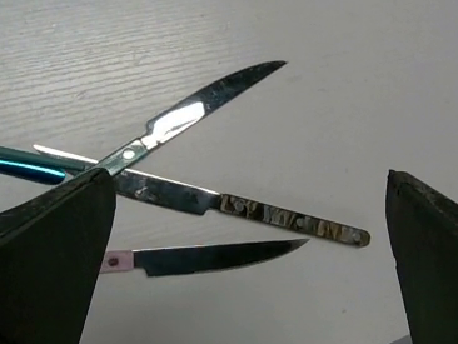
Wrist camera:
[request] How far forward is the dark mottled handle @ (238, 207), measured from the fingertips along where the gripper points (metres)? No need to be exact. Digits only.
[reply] 0.08
